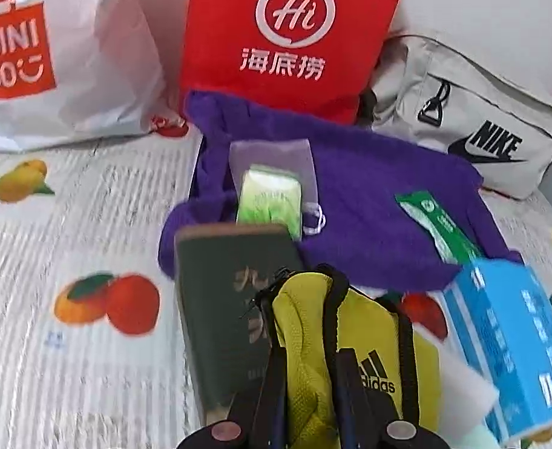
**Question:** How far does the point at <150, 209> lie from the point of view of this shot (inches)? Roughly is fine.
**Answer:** 13

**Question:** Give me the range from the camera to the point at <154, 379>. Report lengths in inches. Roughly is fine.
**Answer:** 9

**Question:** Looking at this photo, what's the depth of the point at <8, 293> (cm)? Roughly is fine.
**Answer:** 23

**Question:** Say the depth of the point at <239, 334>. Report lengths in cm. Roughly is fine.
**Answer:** 19

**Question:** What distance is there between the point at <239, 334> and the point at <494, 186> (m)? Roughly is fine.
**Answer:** 0.48

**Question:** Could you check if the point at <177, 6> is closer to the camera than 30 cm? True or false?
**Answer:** false

